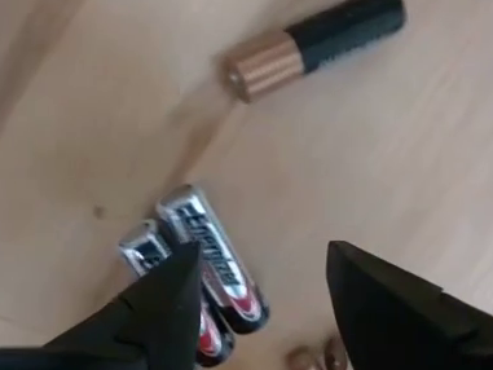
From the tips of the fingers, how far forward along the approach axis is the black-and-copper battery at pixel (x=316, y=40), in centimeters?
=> Around 1.7 cm.
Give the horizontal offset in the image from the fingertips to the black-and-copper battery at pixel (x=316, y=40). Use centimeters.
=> Right 1.3 cm.
